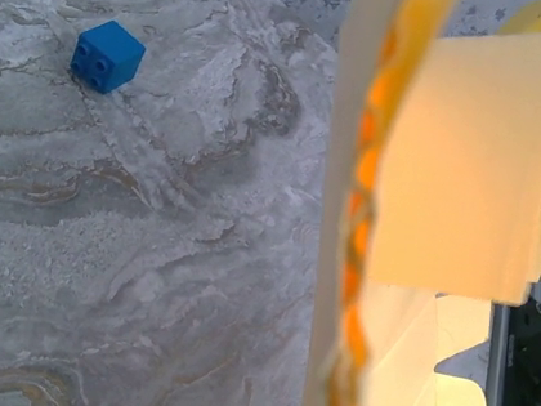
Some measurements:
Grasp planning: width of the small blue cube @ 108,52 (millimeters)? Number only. 46
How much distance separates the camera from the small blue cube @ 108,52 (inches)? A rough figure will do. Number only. 14
